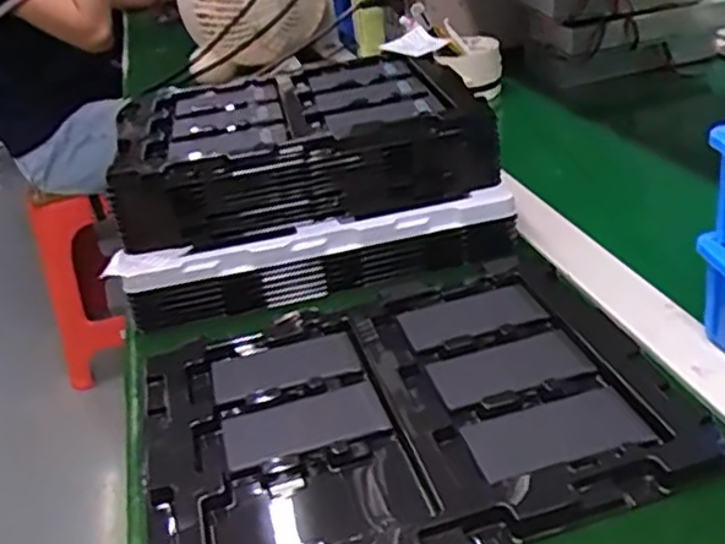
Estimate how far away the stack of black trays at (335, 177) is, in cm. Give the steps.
Edge pixels: (104, 273), (513, 200)
Actual size ≈ 33.5 cm
Apparent size = sqrt((513 - 104)^2 + (273 - 200)^2) = 415 px
Focal length ≈ 760 px
Depth = focal length * actual size / apparent size = 760 * 33.5 / 415 = 61.3 cm
